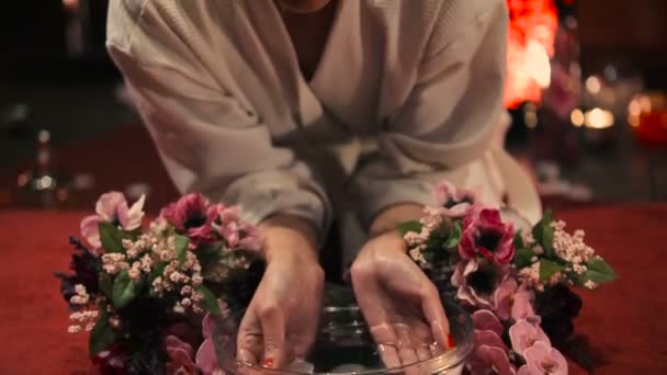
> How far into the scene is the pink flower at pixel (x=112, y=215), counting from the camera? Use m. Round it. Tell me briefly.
The depth is 1.7 metres.
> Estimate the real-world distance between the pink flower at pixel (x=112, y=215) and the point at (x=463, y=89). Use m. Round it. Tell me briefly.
Approximately 0.5 metres.
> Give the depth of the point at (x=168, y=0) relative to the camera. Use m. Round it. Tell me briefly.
That's 1.8 metres.
